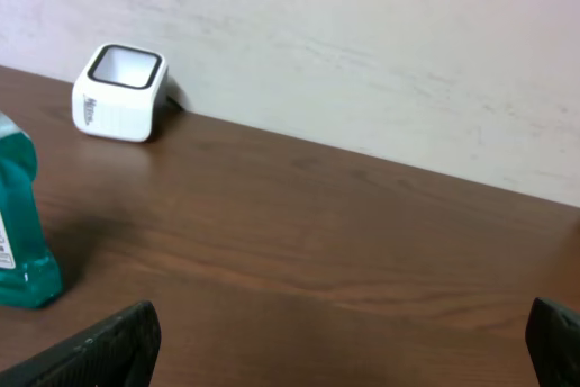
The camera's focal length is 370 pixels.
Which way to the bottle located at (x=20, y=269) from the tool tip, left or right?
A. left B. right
A
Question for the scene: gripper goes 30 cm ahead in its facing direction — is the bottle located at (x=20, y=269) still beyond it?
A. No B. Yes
A
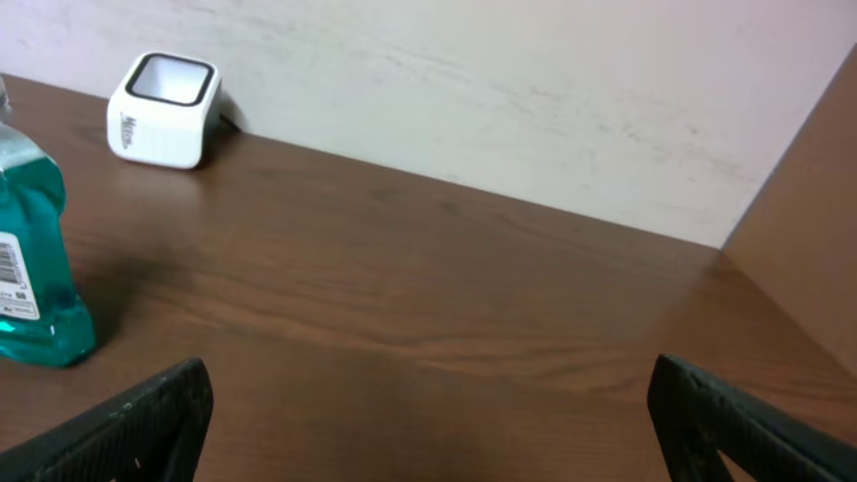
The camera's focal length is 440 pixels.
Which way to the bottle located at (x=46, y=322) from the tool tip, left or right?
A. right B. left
B
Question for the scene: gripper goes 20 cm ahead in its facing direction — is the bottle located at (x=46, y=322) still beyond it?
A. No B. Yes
A
